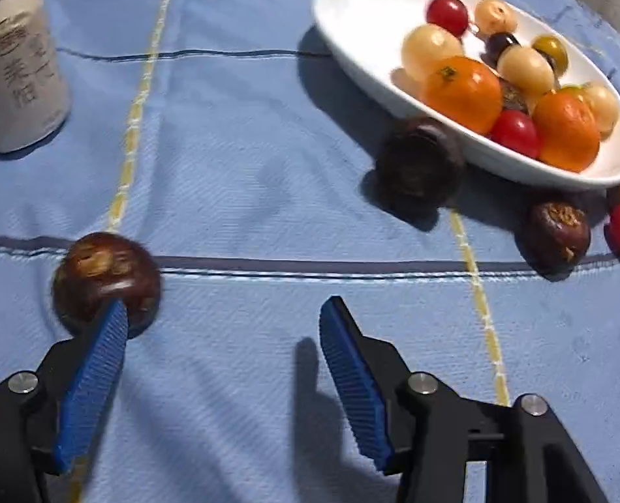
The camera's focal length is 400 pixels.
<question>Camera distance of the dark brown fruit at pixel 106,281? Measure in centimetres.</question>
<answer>~11.7 centimetres</answer>
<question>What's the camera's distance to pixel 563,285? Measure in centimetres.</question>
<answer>~17.4 centimetres</answer>
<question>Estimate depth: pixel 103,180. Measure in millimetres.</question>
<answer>~167 millimetres</answer>
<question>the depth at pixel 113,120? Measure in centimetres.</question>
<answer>~19.0 centimetres</answer>
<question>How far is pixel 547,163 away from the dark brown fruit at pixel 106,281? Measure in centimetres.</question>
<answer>~22.2 centimetres</answer>
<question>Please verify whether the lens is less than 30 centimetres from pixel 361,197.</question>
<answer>yes</answer>
